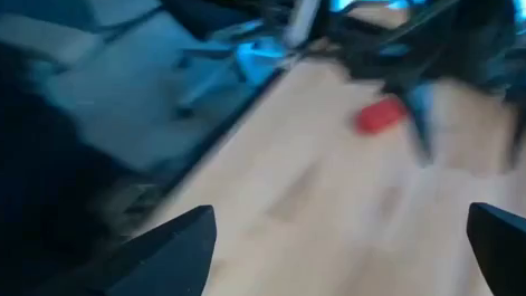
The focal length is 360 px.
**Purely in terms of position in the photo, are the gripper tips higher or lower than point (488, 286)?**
higher

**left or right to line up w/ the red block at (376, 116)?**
right

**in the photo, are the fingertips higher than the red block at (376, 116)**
no

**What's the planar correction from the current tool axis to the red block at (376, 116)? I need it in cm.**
right 7.0, down 6.7

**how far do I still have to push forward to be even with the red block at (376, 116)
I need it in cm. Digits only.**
37.7

